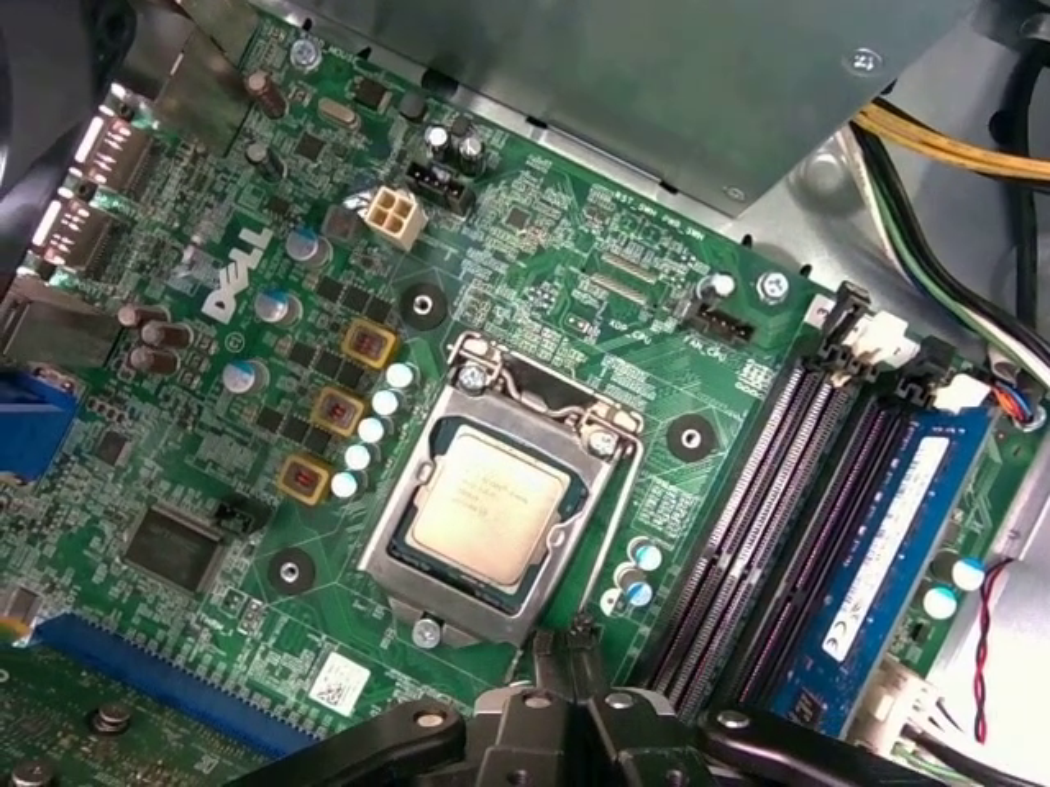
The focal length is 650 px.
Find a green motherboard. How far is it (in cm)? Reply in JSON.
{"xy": [563, 266], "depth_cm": 16.5}
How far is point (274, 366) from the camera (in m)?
0.165
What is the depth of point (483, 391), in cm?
16.0
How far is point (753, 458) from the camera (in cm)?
15.8
